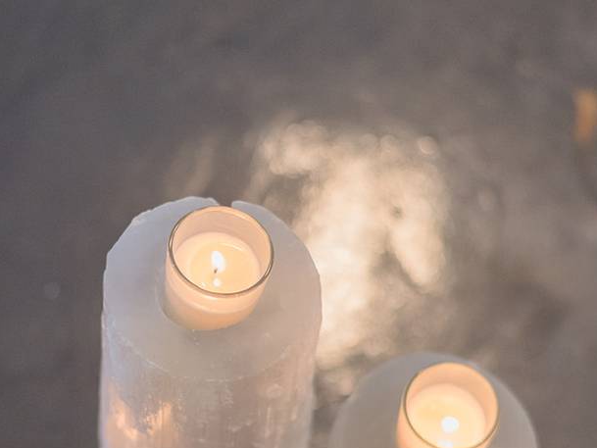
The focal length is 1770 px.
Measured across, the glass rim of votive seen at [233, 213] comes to 5 centimeters.
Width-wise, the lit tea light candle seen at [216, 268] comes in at 5 centimeters.
